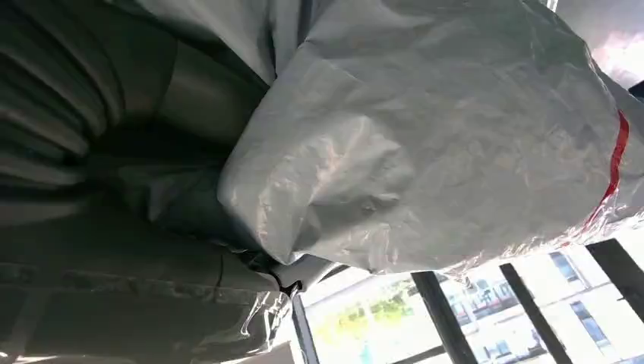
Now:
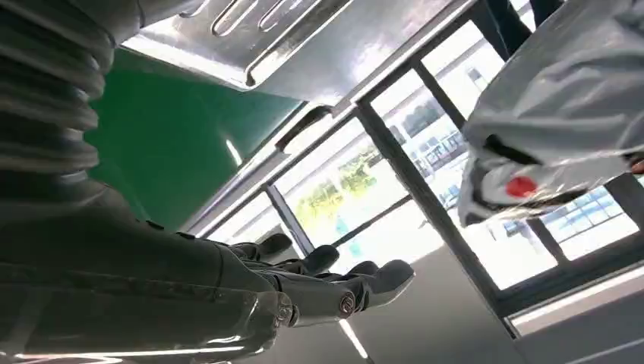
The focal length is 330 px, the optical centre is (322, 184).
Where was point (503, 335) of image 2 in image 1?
out of view
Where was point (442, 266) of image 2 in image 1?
out of view
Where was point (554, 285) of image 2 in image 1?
out of view
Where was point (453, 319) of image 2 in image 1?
out of view
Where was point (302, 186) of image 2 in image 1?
[329, 302]
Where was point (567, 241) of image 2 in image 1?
out of view
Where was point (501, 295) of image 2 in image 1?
out of view
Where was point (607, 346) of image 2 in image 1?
out of view
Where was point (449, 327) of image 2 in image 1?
out of view
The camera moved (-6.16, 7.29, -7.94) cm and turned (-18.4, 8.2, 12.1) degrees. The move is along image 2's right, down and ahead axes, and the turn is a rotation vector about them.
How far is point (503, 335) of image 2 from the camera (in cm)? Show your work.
Same point in image 1: out of view, so can't triangulate
Estimated depth ≈ 315.5 cm
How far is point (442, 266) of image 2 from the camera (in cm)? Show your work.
Same point in image 1: out of view, so can't triangulate
Estimated depth ≈ 343.4 cm
